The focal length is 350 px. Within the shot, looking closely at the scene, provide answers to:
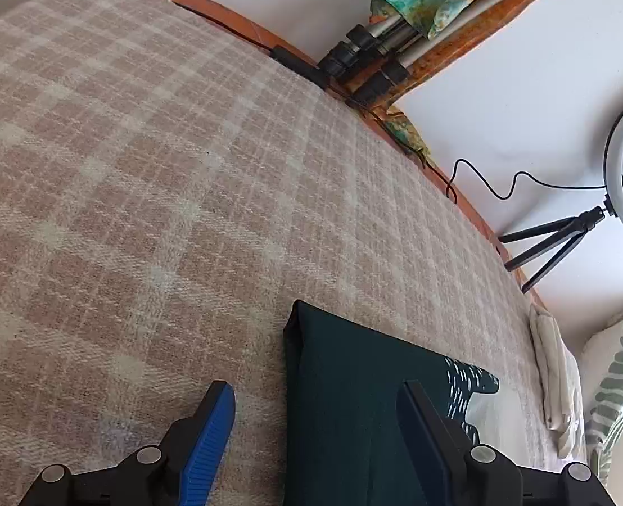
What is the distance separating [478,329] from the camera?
0.297m

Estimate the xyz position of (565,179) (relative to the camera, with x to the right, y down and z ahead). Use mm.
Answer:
(410, -135, 444)

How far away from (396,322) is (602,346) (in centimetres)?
92.7

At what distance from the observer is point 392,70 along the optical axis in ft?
1.042

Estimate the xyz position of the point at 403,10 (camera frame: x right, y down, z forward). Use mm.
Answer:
(84, -234, 262)

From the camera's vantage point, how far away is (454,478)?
0.060m

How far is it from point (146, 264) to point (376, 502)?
13.7 cm

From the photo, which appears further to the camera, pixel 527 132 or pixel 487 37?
pixel 527 132

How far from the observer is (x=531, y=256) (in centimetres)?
47.0

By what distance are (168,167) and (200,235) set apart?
0.039 m

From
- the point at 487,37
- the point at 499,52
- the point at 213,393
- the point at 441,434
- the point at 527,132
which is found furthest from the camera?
the point at 527,132

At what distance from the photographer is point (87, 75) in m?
0.145

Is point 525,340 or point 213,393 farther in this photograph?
point 525,340

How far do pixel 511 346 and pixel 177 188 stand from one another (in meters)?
0.382

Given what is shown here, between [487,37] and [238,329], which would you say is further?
[487,37]

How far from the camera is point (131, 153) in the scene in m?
0.143

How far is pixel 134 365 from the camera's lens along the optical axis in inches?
3.98

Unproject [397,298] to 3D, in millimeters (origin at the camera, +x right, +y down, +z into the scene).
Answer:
(57, 30, 222)

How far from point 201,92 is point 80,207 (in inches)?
4.75

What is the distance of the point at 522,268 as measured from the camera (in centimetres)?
63.0

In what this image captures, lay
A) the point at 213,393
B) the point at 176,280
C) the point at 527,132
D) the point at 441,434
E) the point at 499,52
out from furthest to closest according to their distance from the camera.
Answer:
the point at 527,132
the point at 499,52
the point at 176,280
the point at 213,393
the point at 441,434

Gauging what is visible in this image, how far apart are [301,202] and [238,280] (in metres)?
0.075

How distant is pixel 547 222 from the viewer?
0.522 meters
